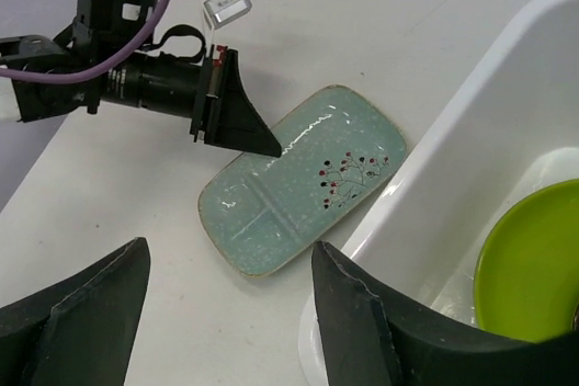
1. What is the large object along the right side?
It is a white plastic tub or bin.
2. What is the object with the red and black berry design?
It is a rectangular, divided ceramic plate with rounded corners.
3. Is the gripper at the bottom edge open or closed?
The gripper is open.
4. In 3D, how far are the fingertips from the lime-green round plate located at 538,261? Answer in millimeters. No need to be exact. Reply in plain English.
approx 222 mm
